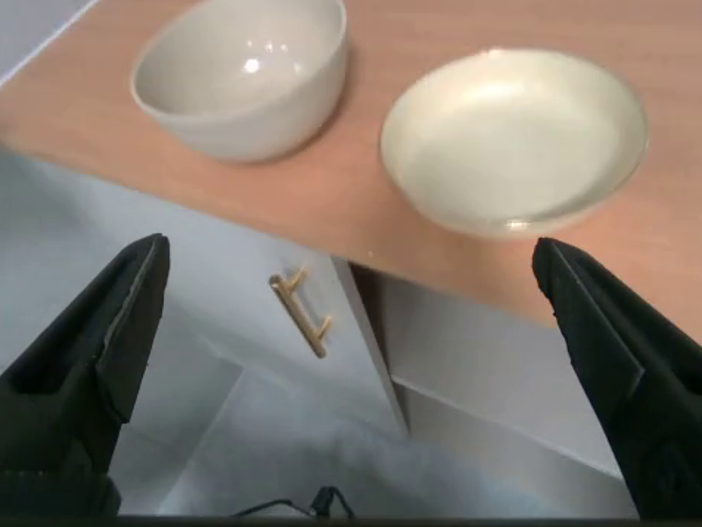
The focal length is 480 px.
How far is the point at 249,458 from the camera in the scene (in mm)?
1000

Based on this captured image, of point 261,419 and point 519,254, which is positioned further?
point 261,419

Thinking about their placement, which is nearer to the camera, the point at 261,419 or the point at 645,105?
the point at 645,105

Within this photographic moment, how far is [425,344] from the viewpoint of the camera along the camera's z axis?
1.898ft

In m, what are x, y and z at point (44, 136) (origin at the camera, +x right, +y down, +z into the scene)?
(-0.275, -0.114, 0.413)

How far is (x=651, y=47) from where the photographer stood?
0.310 m

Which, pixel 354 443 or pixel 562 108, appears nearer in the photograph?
pixel 562 108

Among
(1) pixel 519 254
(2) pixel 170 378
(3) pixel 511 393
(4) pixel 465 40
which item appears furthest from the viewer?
(2) pixel 170 378

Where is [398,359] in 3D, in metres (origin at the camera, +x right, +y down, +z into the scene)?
(0.055, 0.113, 0.575)

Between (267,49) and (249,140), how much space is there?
0.124 meters

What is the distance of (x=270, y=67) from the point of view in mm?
375

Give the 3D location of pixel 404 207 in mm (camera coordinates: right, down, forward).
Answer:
(30, -32, 276)

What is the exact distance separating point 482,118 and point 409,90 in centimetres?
4.9

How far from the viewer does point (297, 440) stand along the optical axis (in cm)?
99.8

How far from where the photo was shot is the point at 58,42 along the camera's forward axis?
52.5 cm

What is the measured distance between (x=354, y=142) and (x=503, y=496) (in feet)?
2.609

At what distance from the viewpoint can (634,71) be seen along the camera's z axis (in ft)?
0.987

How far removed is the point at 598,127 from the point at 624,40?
8.6 centimetres

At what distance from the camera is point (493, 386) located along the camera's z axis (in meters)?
0.534

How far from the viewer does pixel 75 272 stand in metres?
0.642

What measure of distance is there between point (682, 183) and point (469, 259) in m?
0.110

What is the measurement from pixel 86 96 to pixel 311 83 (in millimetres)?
281

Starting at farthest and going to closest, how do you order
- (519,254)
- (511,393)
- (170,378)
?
(170,378) > (511,393) > (519,254)
